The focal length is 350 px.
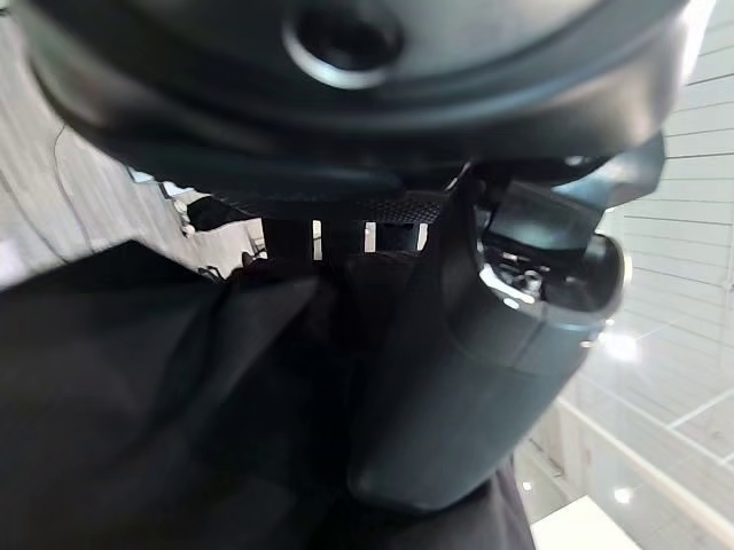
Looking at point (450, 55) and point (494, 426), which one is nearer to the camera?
point (450, 55)

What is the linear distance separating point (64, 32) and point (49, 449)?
0.094 metres

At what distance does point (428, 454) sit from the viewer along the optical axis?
79 millimetres

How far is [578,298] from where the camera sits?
0.213 ft

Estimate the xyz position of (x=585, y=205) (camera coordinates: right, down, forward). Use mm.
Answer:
(38, -15, 65)

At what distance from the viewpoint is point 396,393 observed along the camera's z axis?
0.260 feet

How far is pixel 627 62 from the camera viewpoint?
0.047 m

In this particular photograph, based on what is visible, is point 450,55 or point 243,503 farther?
point 243,503

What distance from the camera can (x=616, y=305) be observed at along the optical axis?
66 mm

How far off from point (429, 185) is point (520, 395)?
0.047 metres

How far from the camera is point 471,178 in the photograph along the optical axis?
69 mm

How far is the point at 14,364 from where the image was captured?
0.094 metres

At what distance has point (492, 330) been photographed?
2.50 inches

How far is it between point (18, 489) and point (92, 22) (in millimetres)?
101

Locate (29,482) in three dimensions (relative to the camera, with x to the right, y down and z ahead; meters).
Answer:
(-0.084, 0.046, 0.080)

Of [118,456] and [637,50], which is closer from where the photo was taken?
[637,50]

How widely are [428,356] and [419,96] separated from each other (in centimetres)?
4.8

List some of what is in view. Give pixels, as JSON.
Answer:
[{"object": "black cloth", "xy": [139, 401]}]
